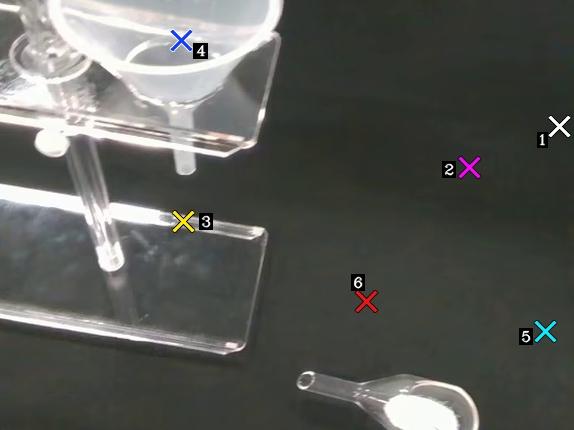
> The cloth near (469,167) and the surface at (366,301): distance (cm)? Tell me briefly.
~15.5 centimetres
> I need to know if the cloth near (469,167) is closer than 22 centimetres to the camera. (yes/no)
no
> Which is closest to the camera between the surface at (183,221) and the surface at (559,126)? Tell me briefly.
The surface at (183,221) is nearer.
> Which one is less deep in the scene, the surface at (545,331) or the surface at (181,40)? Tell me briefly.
Going with the surface at (181,40).
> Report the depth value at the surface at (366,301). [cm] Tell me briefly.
Close to 42.9 centimetres.
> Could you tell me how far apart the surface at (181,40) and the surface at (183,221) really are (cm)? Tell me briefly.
19.3 centimetres or so.
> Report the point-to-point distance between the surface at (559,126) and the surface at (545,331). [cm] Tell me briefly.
roughly 20.2 centimetres
